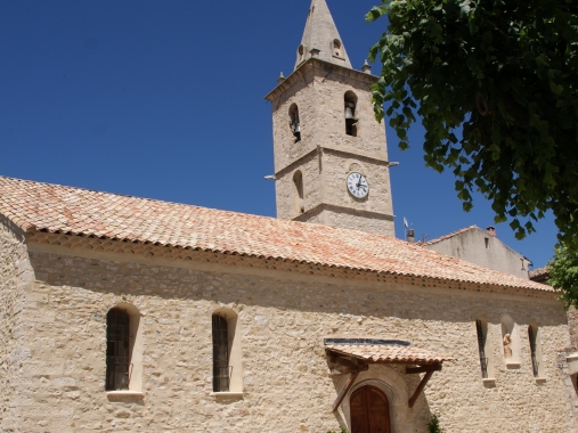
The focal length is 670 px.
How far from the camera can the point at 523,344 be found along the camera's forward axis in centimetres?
1941

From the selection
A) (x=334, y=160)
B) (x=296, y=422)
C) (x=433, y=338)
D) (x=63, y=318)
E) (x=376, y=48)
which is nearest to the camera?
(x=376, y=48)

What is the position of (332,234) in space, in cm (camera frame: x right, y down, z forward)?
(128, 52, 1965)

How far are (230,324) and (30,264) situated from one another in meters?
4.28

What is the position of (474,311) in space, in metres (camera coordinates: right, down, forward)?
(5.11, 2.62, 18.28)

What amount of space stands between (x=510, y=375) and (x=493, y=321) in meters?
1.56

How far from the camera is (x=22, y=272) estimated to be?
11789mm

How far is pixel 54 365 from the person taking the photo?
1149cm

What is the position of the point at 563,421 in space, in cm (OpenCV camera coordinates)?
(814, 606, 1965)

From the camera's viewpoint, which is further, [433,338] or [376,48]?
[433,338]

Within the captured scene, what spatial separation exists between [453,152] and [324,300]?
782 cm

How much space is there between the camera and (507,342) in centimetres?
1904

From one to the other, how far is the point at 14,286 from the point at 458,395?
435 inches

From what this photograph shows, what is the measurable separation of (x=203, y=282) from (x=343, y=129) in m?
13.3

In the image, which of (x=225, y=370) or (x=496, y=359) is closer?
(x=225, y=370)

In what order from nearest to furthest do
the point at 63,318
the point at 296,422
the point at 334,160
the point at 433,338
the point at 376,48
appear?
the point at 376,48, the point at 63,318, the point at 296,422, the point at 433,338, the point at 334,160

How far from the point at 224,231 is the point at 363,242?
542cm

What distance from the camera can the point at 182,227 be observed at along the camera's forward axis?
15.2 meters

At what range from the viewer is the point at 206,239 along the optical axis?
14398 millimetres

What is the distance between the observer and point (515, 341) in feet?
63.1

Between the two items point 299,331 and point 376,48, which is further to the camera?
point 299,331

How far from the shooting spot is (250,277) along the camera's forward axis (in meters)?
14.4

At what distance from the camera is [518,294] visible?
19.6 m
